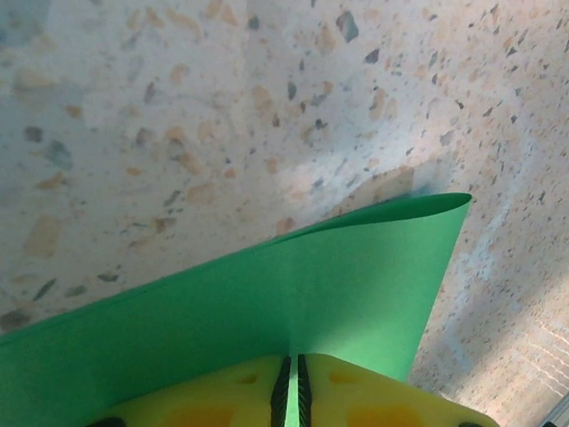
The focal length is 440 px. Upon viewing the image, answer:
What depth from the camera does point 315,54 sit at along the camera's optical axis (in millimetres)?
62

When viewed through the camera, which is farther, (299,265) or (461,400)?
(461,400)

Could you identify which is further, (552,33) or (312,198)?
(552,33)

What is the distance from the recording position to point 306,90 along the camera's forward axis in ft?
0.209

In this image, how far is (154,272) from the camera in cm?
6.2

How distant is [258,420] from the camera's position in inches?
2.44

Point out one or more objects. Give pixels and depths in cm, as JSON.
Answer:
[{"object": "speckled table", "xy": [206, 89], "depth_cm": 5.4}]

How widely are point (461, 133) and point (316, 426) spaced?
0.222ft

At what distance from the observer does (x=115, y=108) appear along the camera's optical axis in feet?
0.160

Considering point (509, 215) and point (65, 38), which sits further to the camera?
point (509, 215)

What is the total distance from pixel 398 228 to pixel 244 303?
0.120 feet

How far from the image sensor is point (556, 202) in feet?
0.510

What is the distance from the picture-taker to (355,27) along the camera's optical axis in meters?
0.064

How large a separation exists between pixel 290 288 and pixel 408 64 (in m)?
0.044

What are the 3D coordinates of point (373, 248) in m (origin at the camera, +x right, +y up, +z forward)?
(0.018, -0.007, 0.090)

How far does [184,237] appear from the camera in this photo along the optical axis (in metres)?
0.062

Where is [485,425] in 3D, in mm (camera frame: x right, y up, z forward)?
(28, -29, 60)
